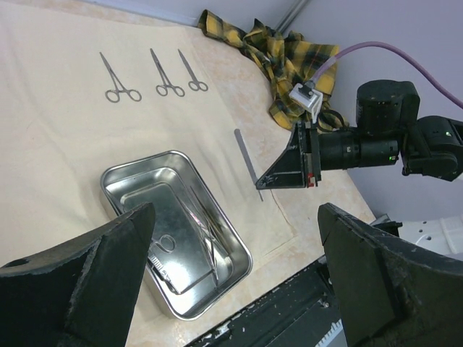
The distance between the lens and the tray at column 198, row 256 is 0.454 meters.
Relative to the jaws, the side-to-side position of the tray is 0.061 meters to the left.
